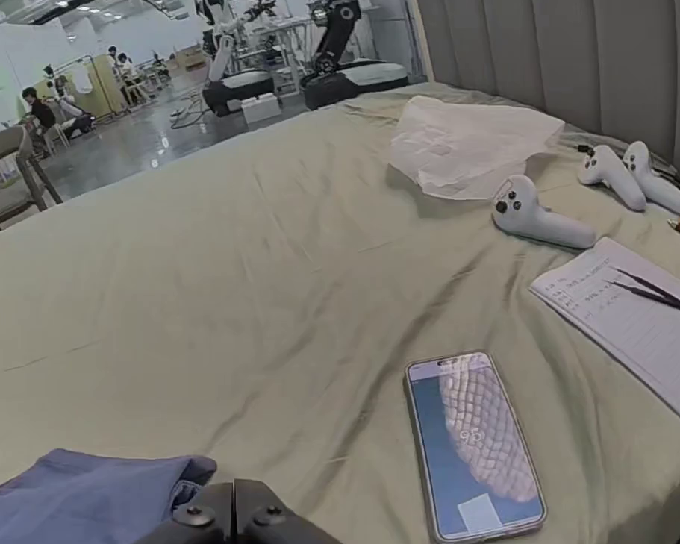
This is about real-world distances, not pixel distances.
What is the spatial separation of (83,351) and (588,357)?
1.703 feet

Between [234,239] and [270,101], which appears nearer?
[234,239]

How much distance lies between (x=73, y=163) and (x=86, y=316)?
5365 millimetres

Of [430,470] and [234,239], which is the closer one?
[430,470]

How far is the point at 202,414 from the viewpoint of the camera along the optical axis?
1.090 ft

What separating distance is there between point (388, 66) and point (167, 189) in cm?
225.5

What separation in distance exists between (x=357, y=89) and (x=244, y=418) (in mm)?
2554

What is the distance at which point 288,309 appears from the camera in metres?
0.43

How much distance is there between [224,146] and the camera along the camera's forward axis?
1.06 m

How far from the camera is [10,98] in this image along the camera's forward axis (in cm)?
567.9

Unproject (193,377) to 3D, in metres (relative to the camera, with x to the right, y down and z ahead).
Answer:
(-0.135, 0.099, 0.371)

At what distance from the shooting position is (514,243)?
0.47 metres

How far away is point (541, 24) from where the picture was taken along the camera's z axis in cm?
68.6

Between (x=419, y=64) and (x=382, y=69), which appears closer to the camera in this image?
(x=382, y=69)

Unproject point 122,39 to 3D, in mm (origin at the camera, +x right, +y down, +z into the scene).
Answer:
(-3611, -4291, 6179)

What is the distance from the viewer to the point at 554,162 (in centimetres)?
62.0

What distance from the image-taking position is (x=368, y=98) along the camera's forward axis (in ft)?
3.75

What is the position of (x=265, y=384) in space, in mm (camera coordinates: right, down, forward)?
(-63, 97, 353)

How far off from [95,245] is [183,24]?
7.49m

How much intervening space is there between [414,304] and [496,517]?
219 mm

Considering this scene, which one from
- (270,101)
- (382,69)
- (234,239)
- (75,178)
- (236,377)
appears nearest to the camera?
(236,377)

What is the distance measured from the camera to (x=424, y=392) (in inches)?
12.53

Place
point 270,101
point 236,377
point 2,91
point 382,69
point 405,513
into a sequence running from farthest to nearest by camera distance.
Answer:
point 2,91
point 270,101
point 382,69
point 236,377
point 405,513
